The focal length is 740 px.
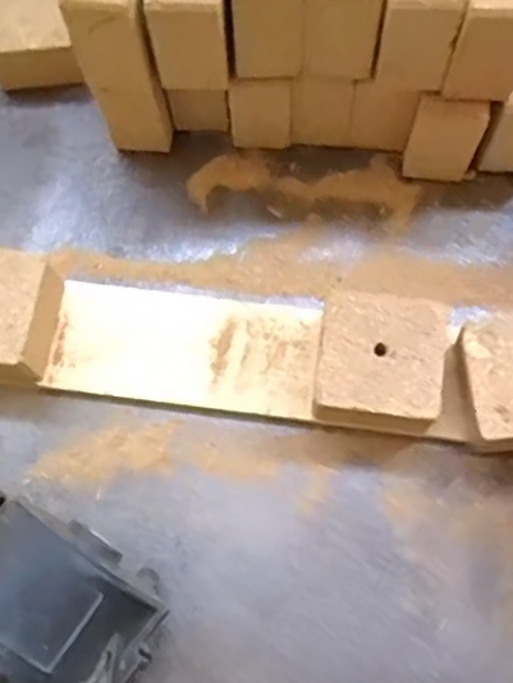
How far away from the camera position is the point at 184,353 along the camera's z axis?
58.7cm

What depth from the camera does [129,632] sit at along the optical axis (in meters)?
0.46

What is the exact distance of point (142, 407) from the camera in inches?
22.95

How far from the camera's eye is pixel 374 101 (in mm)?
577

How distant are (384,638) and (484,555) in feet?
0.31

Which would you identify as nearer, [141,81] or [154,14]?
[154,14]

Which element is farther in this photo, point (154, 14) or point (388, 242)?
point (388, 242)

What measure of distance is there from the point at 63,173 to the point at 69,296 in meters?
0.12

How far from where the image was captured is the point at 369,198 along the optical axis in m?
0.63

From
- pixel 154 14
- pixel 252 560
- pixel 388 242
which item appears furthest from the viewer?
pixel 388 242

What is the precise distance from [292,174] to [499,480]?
12.07 inches

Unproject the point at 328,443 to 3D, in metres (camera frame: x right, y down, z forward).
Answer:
(0.055, 0.078, 0.564)

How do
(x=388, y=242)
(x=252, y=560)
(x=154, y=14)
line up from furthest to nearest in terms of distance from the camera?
(x=388, y=242)
(x=252, y=560)
(x=154, y=14)

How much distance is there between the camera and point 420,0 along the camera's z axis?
1.546 ft

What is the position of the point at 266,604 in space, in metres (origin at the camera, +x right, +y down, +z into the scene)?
(0.007, 0.190, 0.535)

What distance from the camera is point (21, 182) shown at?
0.65 m

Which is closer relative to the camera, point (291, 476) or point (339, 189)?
point (291, 476)

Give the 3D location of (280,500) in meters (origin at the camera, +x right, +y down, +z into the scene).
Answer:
(0.018, 0.120, 0.555)

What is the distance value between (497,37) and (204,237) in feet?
0.91

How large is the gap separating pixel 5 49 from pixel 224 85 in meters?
0.21

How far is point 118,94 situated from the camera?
57.6 cm

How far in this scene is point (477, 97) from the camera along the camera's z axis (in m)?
0.55

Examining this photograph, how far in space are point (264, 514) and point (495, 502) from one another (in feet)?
0.57
